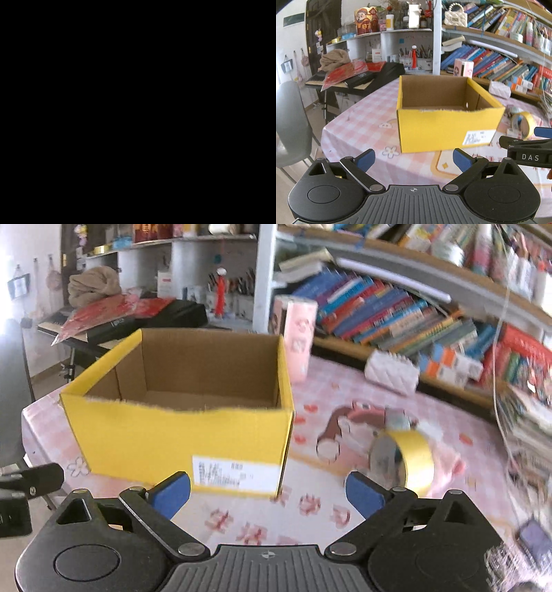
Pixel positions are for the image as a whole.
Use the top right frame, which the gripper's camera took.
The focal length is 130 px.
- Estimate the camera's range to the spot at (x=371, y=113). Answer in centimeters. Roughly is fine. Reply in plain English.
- From where the picture was taken, the spot at (x=371, y=113) is about 43 cm away.
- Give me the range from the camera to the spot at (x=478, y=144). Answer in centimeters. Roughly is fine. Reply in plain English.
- The estimated depth of the spot at (x=478, y=144) from the camera is 30 cm.
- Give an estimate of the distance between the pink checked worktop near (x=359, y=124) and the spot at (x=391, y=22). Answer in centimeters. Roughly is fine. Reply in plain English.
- From the pink checked worktop near (x=359, y=124) to the spot at (x=391, y=22) it is 74 cm.
